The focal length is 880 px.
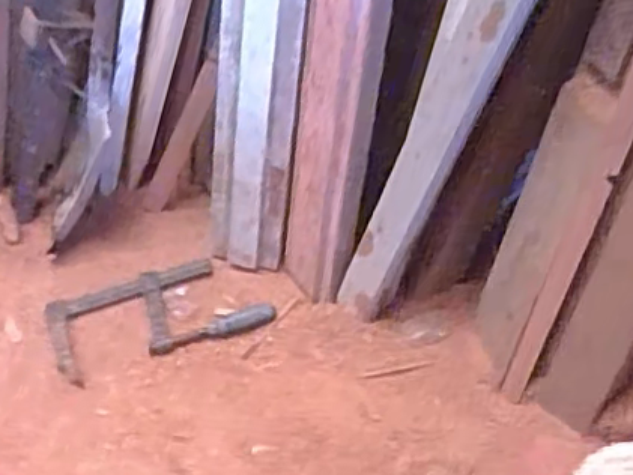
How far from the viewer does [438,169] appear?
1.322 meters

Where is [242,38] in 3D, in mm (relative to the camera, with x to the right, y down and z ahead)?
(-113, -307, 1364)

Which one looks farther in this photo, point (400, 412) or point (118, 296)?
point (118, 296)

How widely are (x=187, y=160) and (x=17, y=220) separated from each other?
1.307 feet

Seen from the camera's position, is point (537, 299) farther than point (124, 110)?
No

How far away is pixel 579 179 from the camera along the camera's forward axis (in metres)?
1.135

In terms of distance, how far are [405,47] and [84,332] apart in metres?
0.757

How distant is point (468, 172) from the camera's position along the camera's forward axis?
4.359 feet

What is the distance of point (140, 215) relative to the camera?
1.762 m

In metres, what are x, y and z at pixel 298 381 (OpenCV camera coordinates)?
(-0.030, 0.241, 1.484)

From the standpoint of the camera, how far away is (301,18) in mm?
1327

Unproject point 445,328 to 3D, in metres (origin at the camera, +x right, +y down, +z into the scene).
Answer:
(0.211, 0.149, 1.442)

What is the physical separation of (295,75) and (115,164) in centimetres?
52.9

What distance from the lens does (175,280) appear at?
1632 mm

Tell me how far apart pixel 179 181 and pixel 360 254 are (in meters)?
0.488

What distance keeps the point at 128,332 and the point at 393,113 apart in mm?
621

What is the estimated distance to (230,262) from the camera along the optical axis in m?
1.625

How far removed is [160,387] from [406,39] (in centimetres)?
72.1

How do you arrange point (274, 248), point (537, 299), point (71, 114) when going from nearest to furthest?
point (537, 299), point (274, 248), point (71, 114)

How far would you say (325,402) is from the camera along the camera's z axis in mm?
1464

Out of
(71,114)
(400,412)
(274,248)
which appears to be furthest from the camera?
(71,114)

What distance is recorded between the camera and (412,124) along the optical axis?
125.3 centimetres

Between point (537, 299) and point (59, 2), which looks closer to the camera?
point (537, 299)
